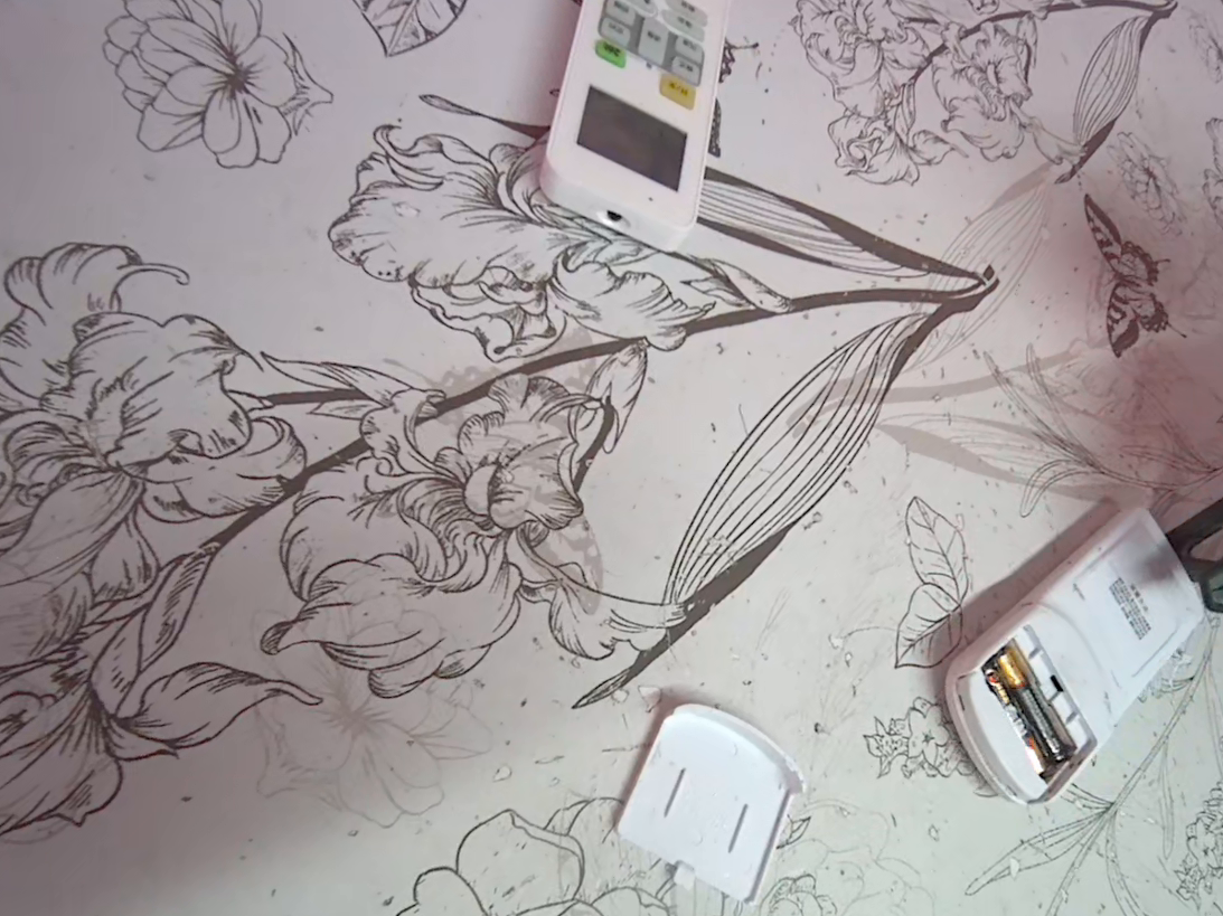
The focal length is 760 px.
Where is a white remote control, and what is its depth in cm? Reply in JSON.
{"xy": [642, 73], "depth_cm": 27.3}
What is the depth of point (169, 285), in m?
0.205
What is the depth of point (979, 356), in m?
0.336
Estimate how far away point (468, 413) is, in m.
0.231
